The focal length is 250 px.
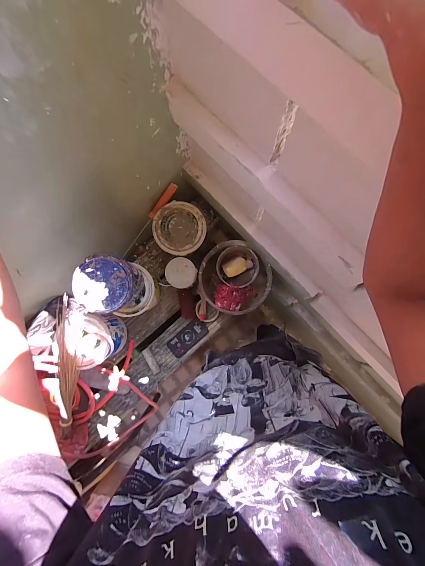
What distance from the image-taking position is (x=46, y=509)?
0.717 ft

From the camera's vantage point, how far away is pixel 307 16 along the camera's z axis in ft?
0.761

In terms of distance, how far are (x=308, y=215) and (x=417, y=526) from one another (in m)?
0.453

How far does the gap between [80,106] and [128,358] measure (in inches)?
30.31

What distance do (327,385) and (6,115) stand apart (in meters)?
0.614

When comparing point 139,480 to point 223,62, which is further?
point 223,62

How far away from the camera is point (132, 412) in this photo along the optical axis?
57.78 inches

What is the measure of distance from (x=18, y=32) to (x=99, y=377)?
3.106ft

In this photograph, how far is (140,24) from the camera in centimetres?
41.7

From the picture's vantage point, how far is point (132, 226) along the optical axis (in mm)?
869

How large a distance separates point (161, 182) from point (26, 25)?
1.573 ft

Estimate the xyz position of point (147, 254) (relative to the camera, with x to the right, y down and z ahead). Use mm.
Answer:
(-270, -119, 1039)

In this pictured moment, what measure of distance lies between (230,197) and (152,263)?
437 mm

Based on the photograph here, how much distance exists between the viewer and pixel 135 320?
1.024 meters

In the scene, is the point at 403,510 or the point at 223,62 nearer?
the point at 403,510

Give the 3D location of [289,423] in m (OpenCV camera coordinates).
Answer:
(0.092, 0.169, 0.302)

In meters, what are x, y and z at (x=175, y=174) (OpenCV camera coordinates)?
(-0.120, -0.355, 0.823)

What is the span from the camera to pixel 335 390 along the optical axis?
0.304 m

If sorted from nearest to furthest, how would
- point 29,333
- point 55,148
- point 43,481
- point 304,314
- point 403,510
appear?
1. point 403,510
2. point 43,481
3. point 55,148
4. point 29,333
5. point 304,314

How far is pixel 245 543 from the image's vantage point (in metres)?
0.182

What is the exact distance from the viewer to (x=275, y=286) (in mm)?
1035

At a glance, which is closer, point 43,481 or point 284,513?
point 284,513

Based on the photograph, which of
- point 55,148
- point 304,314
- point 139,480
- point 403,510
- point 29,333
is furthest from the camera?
point 304,314
